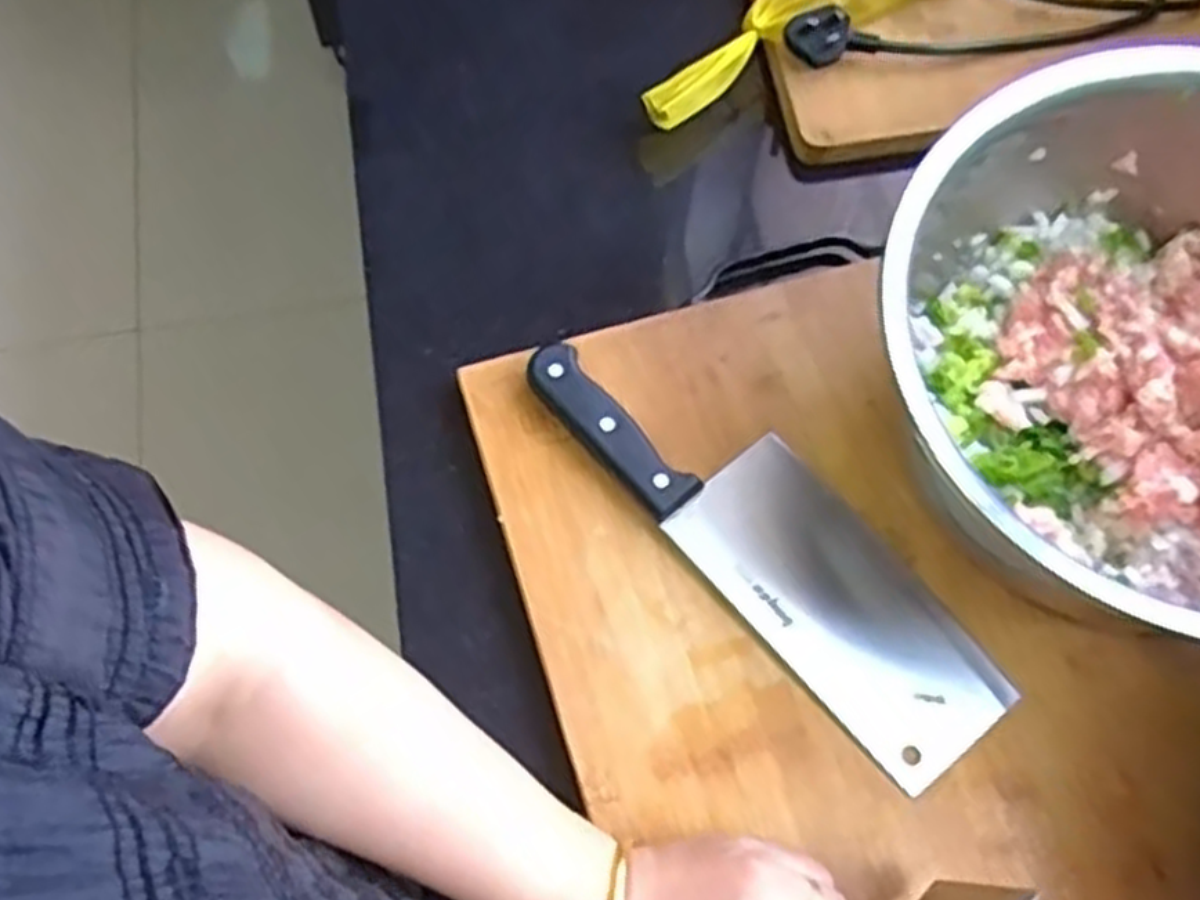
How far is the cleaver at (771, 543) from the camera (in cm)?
50.3
